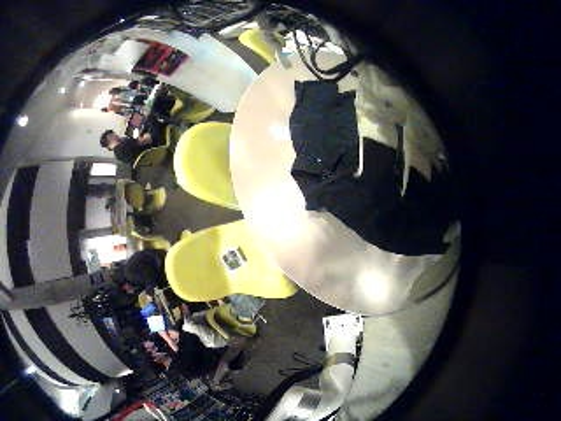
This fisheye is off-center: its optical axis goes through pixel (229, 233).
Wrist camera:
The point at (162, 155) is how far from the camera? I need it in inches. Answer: Around 57.3 inches.
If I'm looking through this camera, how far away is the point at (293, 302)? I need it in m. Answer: 1.088 metres from the camera.
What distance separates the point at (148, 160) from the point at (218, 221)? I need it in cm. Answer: The distance is about 121.8 centimetres.
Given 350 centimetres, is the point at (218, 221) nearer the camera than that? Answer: yes
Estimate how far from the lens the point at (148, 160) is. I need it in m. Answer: Depth: 1.375 metres.
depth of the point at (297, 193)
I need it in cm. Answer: The camera is 30.5 centimetres from the point at (297, 193).
